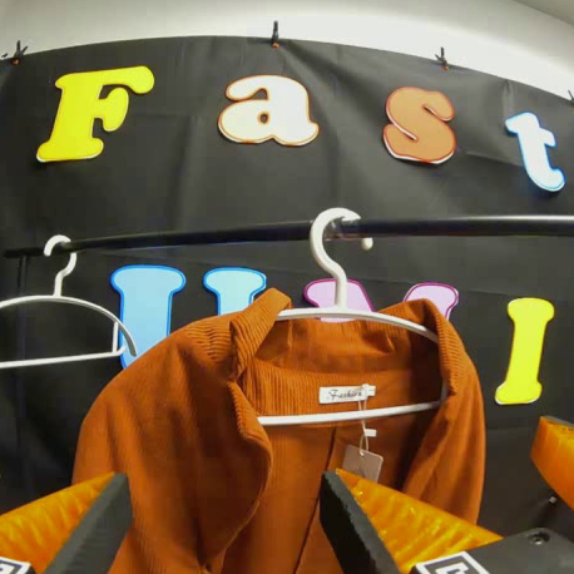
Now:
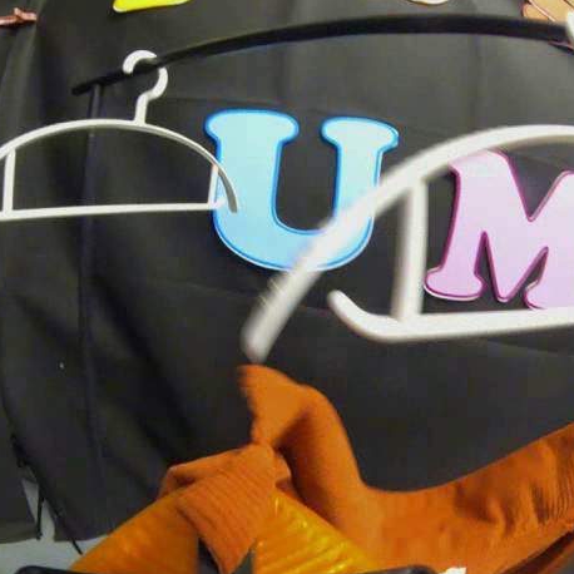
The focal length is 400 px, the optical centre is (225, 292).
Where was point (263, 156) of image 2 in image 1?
[158, 304]
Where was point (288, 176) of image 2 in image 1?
[178, 320]
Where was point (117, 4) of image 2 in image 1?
[39, 153]
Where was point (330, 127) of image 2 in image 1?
[210, 277]
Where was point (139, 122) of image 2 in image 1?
[58, 294]
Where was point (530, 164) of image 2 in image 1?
[381, 285]
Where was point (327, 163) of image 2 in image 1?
[209, 307]
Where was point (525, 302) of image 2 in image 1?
hidden
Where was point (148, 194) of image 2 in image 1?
[65, 334]
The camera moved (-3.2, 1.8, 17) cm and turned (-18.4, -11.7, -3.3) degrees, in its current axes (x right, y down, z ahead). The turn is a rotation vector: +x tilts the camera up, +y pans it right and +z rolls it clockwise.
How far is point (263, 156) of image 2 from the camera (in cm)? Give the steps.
In image 1: (158, 304)
Lens distortion: too large to triangulate
Depth by eye: about 65.7 cm
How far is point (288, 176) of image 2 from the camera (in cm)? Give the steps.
In image 1: (178, 320)
Lens distortion: too large to triangulate
Depth by eye: about 65.8 cm
